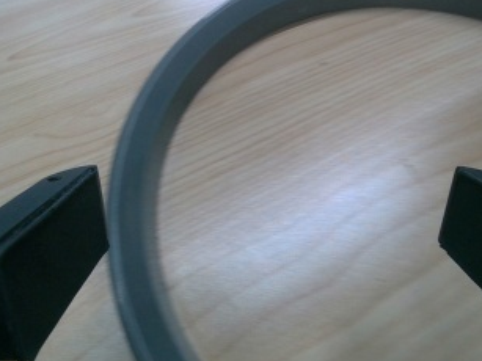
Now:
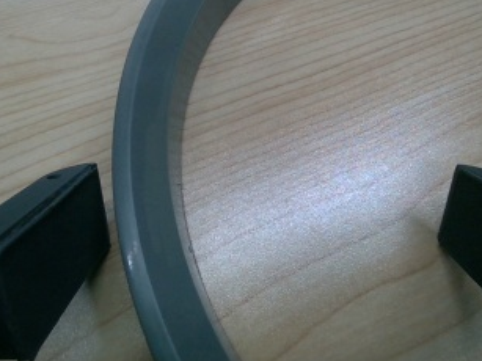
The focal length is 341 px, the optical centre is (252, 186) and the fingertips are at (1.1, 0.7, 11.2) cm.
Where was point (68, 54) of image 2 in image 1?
[77, 144]
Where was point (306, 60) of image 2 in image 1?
[247, 134]
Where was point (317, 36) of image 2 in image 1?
[256, 114]
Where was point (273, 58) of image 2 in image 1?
[223, 135]
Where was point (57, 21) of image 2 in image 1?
[68, 119]
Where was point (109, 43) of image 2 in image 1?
[105, 133]
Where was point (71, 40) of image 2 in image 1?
[78, 133]
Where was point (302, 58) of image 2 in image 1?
[244, 133]
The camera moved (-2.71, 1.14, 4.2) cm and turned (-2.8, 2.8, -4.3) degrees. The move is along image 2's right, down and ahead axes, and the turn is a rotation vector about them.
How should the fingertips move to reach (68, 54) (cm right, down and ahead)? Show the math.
Match in image 1: (77, 144)
Lens distortion: small
Without the rotation = (77, 144) rotated by (2.8, -2.8, 4.3) degrees = (58, 111)
Parallax in y = 111 − 54 = 57 px
Pixels from centre = 111 − 186 = -75 px
Depth = (focal length × move down − pixels from centre × move ahead) / parallax = (341 × 1.14 − (-75) × 4.2) / 57 = (388.74 − (-315)) / 57 = 703.74 / 57 = 12.3 cm
Right of the camera = (x − centre x) × depth / focal length = (68 − 252) × 12.3 / 341 = -6.6 cm
Down from the camera = (y − centre y) × depth / focal length = (54 − 186) × 12.3 / 341 = -4.8 cm
Offset = (right, down, depth) − fingertips = (-6.6, -4.8, 12.3) − (1.1, 0.7, 11.2) = (-7.7, -5.5, 1.1) cm
Is that point where the fingertips would close? no
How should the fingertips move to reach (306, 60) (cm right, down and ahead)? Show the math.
Match in image 1: (247, 134)
Lens distortion: small
Without the rotation = (247, 134) rotated by (2.8, -2.8, 4.3) degrees = (235, 116)
Parallax in x = 235 − 306 = -71 px
Pixels from centre = 235 − 252 = -17 px
Depth = (focal length × move right − pixels from centre × move ahead) / parallax = (341 × (-2.71) − (-17) × 4.2) / (-71) = (-924.11 − (-71.4)) / (-71) = -852.71 / (-71) = 12.0 cm
Right of the camera = (x − centre x) × depth / focal length = (306 − 252) × 12.0 / 341 = 1.9 cm
Down from the camera = (y − centre y) × depth / focal length = (60 − 186) × 12.0 / 341 = -4.4 cm
Offset = (right, down, depth) − fingertips = (1.9, -4.4, 12.0) − (1.1, 0.7, 11.2) = (0.8, -5.1, 0.8) cm
Is that point where the fingertips would close? no
